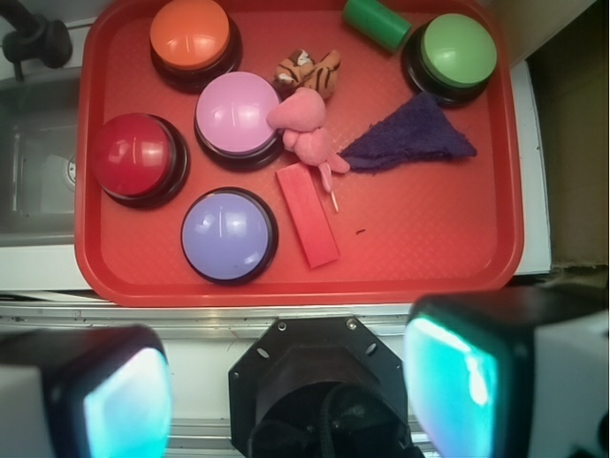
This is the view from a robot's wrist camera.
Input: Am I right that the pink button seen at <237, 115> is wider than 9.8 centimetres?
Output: Nope.
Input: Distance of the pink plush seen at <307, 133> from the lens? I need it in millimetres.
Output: 252 millimetres.
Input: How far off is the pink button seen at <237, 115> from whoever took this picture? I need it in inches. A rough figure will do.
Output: 10 inches.
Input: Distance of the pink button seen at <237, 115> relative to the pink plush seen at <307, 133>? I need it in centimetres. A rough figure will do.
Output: 6 centimetres.
